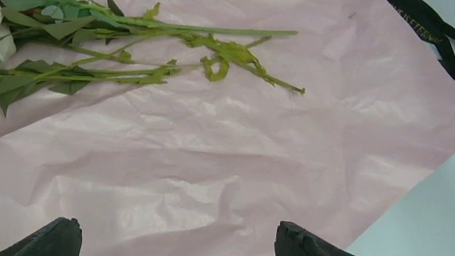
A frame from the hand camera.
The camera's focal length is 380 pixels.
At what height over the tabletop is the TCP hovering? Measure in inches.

The tips are 7.7 inches up.

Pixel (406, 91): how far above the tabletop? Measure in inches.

Its height is 1.3 inches.

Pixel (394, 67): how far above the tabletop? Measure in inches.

It's 1.2 inches up.

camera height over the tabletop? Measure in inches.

It's 13.2 inches up.

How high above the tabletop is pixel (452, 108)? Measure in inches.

It's 2.0 inches up.

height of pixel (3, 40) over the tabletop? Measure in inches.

Its height is 1.4 inches.

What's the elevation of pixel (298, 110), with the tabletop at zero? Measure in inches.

Its height is 0.0 inches.

